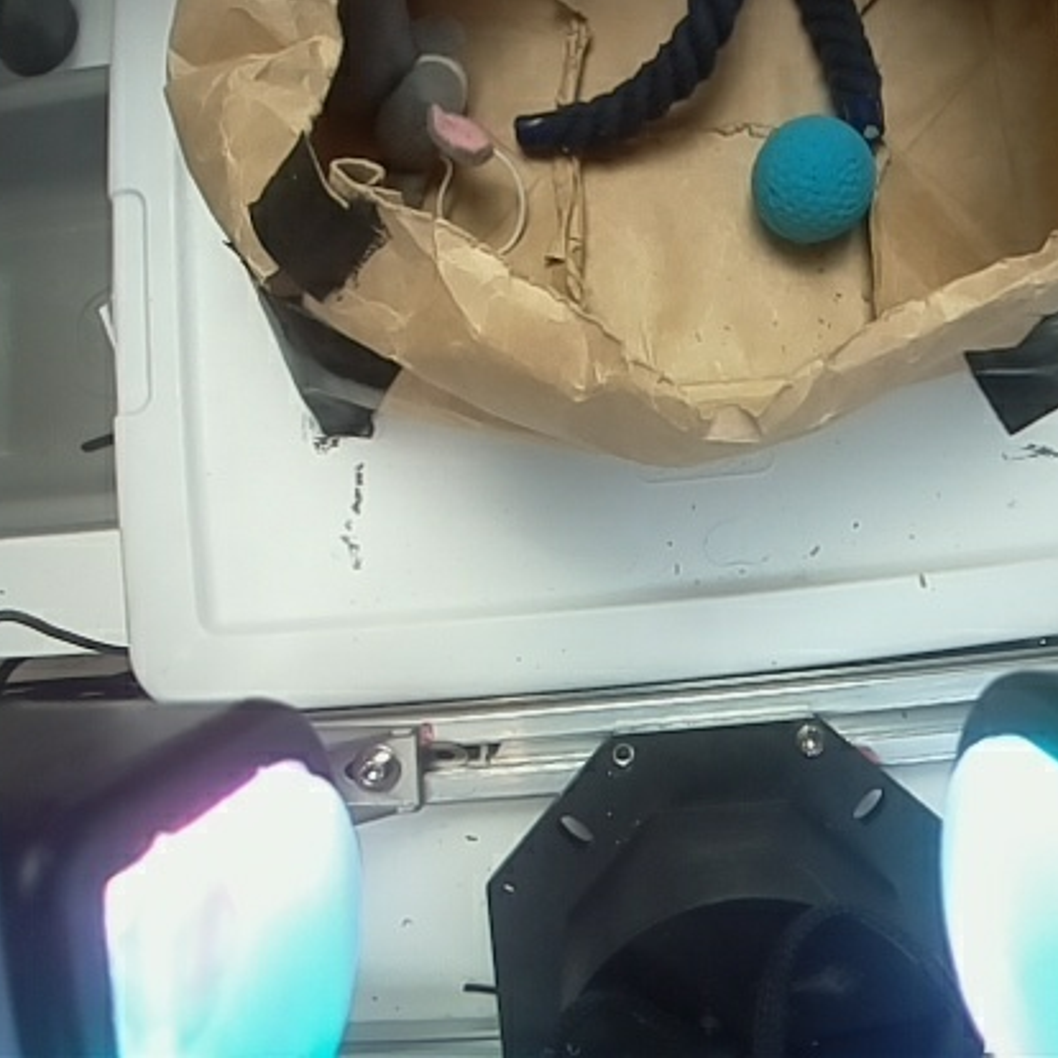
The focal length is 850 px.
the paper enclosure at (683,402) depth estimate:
15.8 cm
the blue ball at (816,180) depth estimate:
26.0 cm
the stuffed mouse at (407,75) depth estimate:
26.8 cm
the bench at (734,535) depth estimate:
28.6 cm
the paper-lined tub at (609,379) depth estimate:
16.1 cm
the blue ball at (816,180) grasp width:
3.9 cm
